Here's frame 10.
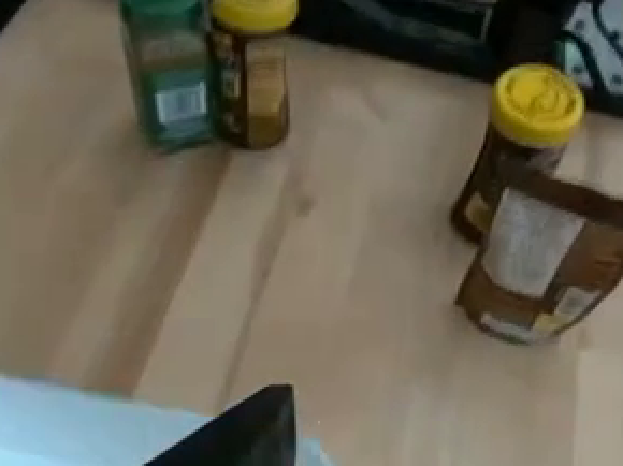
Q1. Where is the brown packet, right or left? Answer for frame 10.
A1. Right

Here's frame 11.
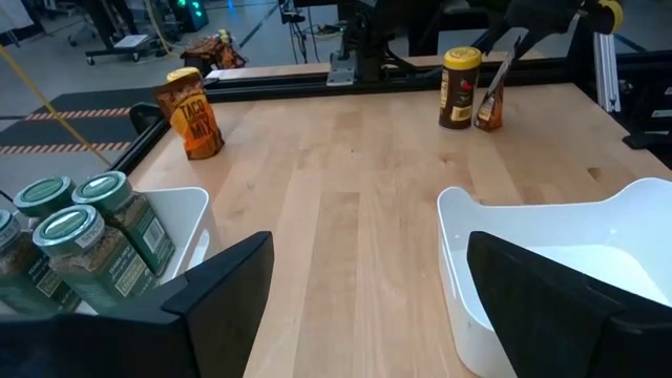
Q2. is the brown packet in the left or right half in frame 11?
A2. Left

